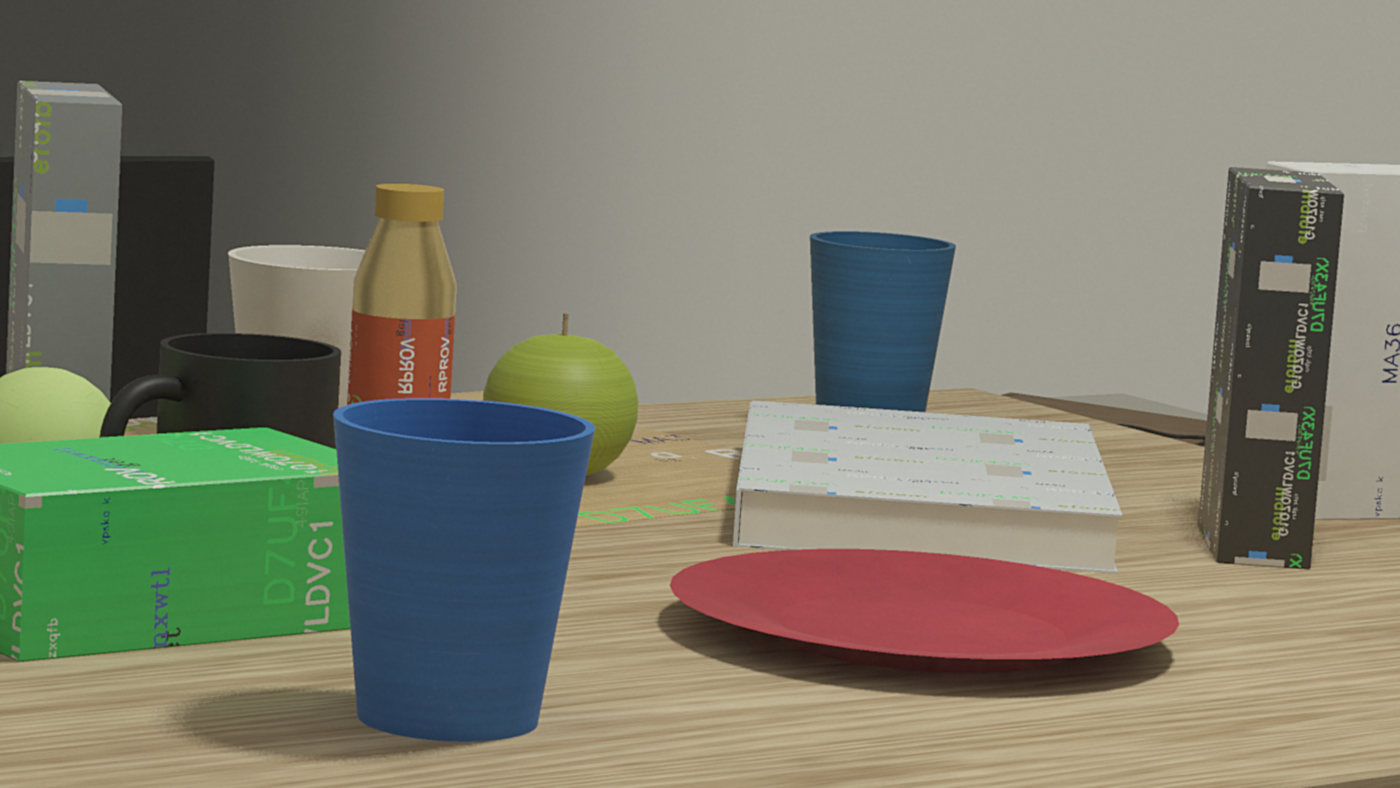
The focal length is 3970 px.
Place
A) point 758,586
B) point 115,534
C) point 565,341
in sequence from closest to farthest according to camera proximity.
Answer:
point 115,534, point 758,586, point 565,341

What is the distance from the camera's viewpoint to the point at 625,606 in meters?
1.56

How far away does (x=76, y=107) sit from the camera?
168.3 centimetres

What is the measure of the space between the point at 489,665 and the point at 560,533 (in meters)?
0.05

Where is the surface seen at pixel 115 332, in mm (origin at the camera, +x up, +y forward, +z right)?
(54, 3509, -516)

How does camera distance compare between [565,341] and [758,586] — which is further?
[565,341]

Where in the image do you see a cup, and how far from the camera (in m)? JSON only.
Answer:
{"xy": [456, 559], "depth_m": 1.311}

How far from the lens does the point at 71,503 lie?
1403 millimetres

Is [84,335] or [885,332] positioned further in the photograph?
[885,332]

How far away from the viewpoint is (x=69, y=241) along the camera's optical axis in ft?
5.55

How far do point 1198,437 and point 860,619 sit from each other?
1574mm

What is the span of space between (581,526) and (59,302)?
243mm

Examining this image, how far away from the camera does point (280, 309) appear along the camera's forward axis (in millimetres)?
1803

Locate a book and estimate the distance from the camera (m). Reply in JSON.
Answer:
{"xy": [925, 486], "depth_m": 1.723}

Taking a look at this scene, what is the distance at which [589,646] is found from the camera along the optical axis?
1.49m

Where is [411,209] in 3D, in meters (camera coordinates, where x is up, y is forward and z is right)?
(0.081, 1.734, -0.126)

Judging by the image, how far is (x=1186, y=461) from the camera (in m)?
1.99

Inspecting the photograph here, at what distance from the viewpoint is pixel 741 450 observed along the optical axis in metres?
1.94

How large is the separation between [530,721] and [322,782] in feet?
0.34
